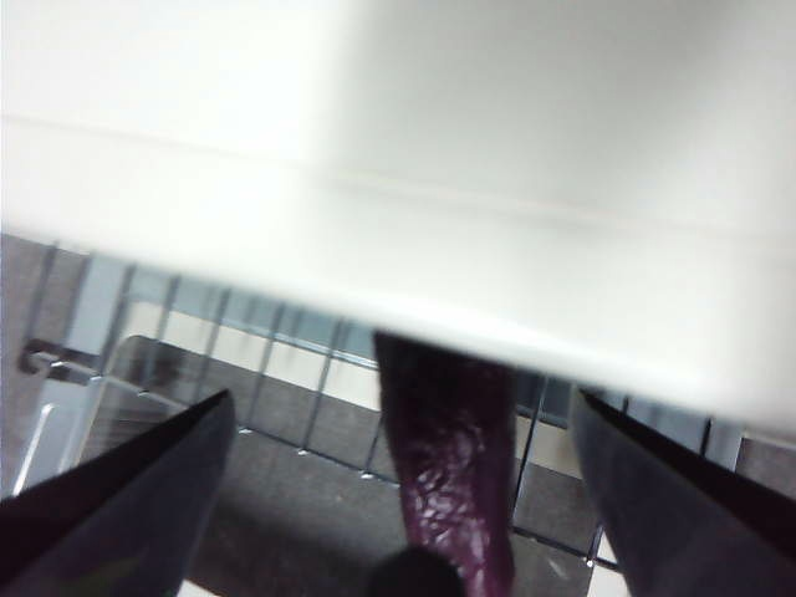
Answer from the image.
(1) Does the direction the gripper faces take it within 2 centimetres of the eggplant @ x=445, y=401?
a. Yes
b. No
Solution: a. Yes
